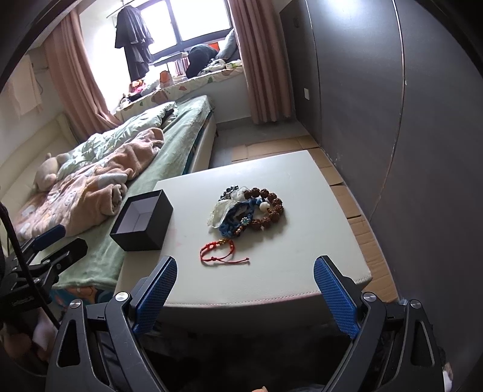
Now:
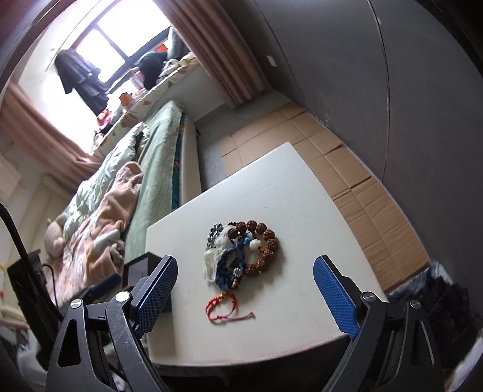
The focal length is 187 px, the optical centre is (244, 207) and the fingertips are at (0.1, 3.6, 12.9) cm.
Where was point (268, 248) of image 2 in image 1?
[275, 210]
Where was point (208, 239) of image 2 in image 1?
[223, 194]
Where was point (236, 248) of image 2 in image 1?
[249, 203]
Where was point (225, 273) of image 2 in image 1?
[231, 222]
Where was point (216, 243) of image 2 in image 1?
[232, 196]
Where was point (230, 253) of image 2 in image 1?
[242, 205]
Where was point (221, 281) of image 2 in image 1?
[225, 228]
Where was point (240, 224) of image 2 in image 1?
[255, 189]
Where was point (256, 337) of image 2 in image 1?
[246, 281]
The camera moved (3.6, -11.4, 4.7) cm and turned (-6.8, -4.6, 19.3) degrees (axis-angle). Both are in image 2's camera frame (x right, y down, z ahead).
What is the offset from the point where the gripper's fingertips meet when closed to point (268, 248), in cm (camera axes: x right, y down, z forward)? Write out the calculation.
In image 1: (275, 210)
Lens distortion: small
Without the rotation = (275, 210) rotated by (6.8, 4.6, -19.3) degrees = (286, 175)
Parallax in y = 175 − 248 = -73 px
Pixels from centre = 175 − 207 = -32 px
Depth = (focal length × move down − pixels from centre × move ahead) / parallax = (187 × (-11.4) − (-32) × 4.7) / (-73) = (-2131.8 − (-150.4)) / (-73) = -1981.4 / (-73) = 27.1 cm
Right of the camera ≈ 3.6 cm
Down from the camera ≈ 6.1 cm
From the fingertips = (right, down, depth) − fingertips = (3.6, 6.1, 27.1) − (0.1, 3.6, 12.9) = (3.5, 2.5, 14.2) cm
If I closed now, would that point be between the fingertips? no
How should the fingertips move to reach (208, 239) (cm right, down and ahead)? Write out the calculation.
In image 1: (223, 194)
Lens distortion: small
Without the rotation = (223, 194) rotated by (6.8, 4.6, -19.3) degrees = (231, 177)
Parallax in y = 177 − 239 = -62 px
Pixels from centre = 177 − 207 = -30 px
Depth = (focal length × move down − pixels from centre × move ahead) / parallax = (187 × (-11.4) − (-30) × 4.7) / (-62) = (-2131.8 − (-141)) / (-62) = -1990.8 / (-62) = 32.1 cm
Right of the camera ≈ -6.3 cm
Down from the camera ≈ 5.7 cm
From the fingertips = (right, down, depth) − fingertips = (-6.3, 5.7, 32.1) − (0.1, 3.6, 12.9) = (-6.4, 2.1, 19.2) cm
If I closed now, would that point be between the fingertips? no
